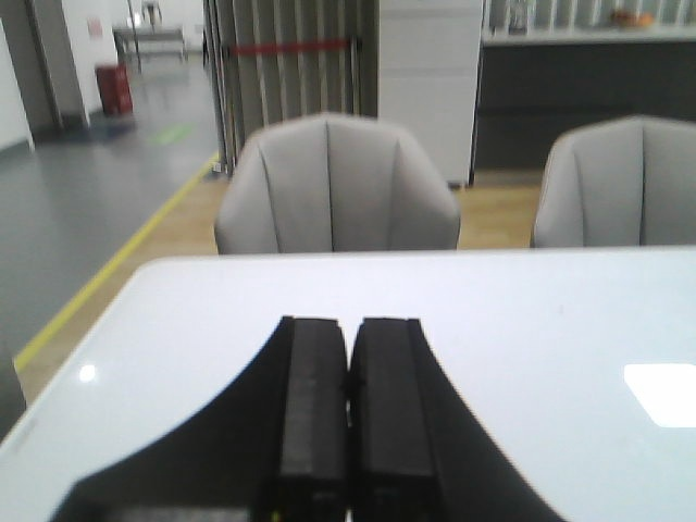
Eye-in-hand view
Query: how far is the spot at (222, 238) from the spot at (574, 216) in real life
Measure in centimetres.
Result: 66.2 cm
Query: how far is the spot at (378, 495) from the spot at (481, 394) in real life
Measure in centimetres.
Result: 54.0 cm
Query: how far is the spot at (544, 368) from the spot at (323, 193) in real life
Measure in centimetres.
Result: 63.9 cm
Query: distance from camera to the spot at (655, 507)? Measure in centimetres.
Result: It's roughly 44.1 cm from the lens.
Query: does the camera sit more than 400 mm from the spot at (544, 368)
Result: yes
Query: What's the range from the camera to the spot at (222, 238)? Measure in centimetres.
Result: 101.3 cm from the camera.
